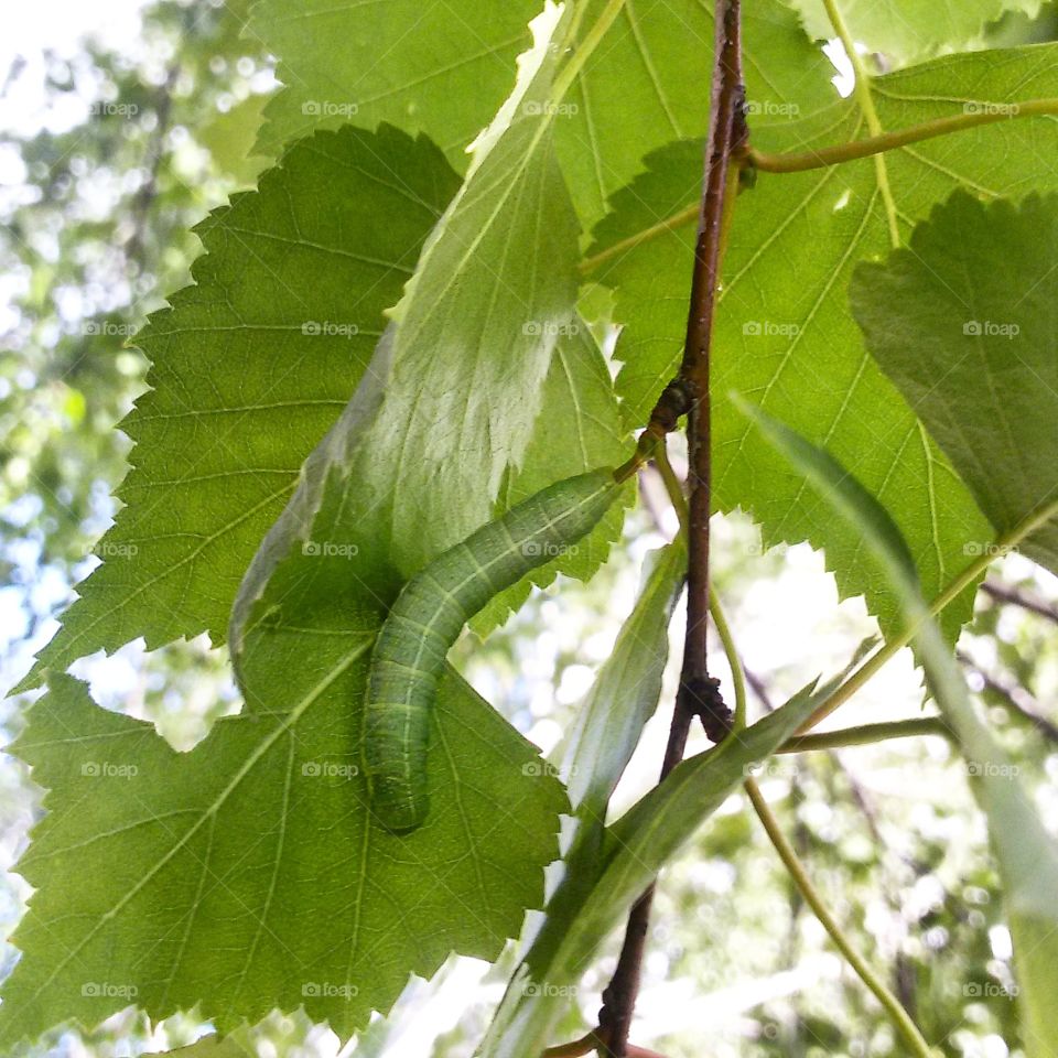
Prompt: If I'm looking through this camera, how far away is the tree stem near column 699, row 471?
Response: approx. 5.1 inches

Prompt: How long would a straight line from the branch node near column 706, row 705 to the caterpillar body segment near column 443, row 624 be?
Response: approx. 0.8 inches

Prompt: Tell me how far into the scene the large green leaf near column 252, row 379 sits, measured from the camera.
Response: approx. 5.7 inches

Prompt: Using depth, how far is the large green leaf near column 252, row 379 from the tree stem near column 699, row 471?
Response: approx. 1.5 inches

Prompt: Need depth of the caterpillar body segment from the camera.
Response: approx. 5.1 inches

